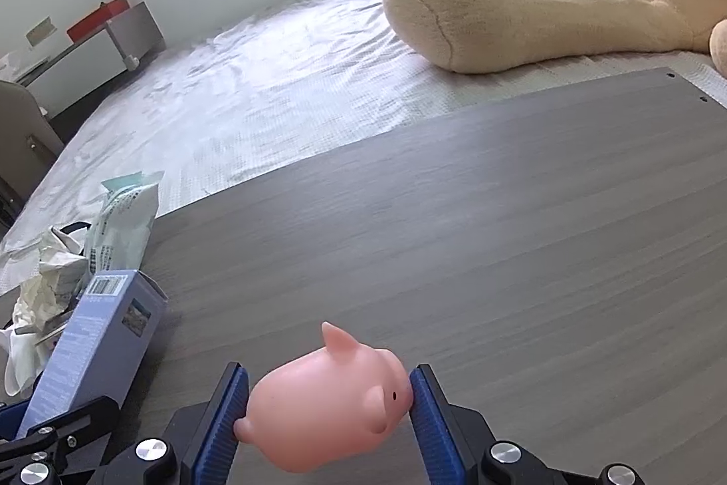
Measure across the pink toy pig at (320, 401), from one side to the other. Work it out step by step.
Physical size ≈ 3.2 cm
Opposite edges: (286, 363), (365, 451)
Size in the image = √((365 - 286)² + (451 - 363)²) = 118 px
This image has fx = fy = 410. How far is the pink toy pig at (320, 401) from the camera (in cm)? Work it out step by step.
Depth = focal length · physical size / size in the image = 410 · 3.2 / 118 = 11.1 cm
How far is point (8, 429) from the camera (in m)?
0.159
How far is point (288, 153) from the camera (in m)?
0.518
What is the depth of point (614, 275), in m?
0.160
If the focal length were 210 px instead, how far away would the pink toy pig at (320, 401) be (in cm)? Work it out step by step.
Depth = focal length · physical size / size in the image = 210 · 3.2 / 118 = 5.7 cm
